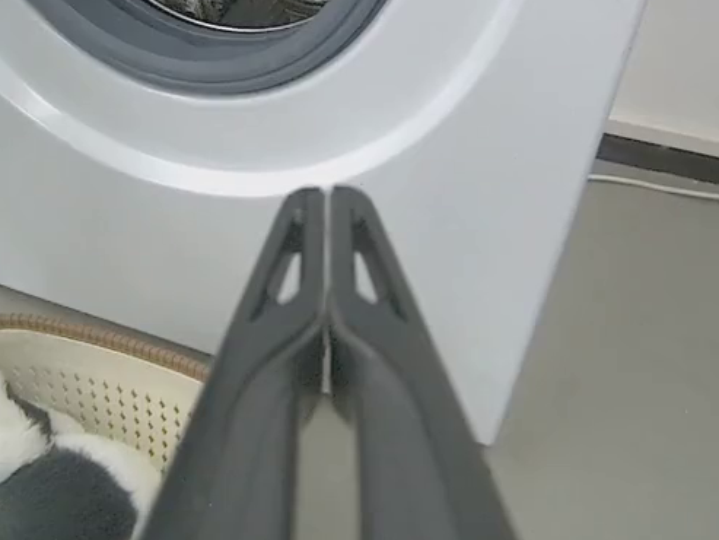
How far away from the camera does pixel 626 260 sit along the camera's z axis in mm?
902

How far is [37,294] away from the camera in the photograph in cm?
72.0

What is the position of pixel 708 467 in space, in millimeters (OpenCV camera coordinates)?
(318, 178, 704)

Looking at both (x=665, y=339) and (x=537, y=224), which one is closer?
(x=537, y=224)

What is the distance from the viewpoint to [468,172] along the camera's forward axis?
1.537 feet

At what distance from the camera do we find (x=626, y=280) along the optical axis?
2.871ft

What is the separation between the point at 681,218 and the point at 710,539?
44.4cm

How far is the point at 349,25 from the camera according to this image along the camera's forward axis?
0.441 meters

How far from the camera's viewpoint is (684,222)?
96.0 centimetres

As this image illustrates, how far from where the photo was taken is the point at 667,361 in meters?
0.791

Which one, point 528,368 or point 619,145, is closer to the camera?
point 528,368

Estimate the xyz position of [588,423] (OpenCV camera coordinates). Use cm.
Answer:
(21.8, 14.4, 72.7)

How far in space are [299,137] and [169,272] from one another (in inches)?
7.87

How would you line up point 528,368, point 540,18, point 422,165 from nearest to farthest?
point 540,18 → point 422,165 → point 528,368

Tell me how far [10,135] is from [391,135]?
0.329 m

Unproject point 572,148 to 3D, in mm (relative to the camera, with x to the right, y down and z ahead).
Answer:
(128, -74, 434)

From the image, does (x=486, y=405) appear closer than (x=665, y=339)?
Yes

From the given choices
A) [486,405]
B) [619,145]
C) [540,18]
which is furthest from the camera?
[619,145]

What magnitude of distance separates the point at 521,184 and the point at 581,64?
0.296 ft

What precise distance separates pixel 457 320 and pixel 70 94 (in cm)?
35.4

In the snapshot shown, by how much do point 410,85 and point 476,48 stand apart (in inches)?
2.03

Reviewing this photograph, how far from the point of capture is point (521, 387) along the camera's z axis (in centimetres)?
75.3

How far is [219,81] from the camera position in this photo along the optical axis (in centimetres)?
49.7
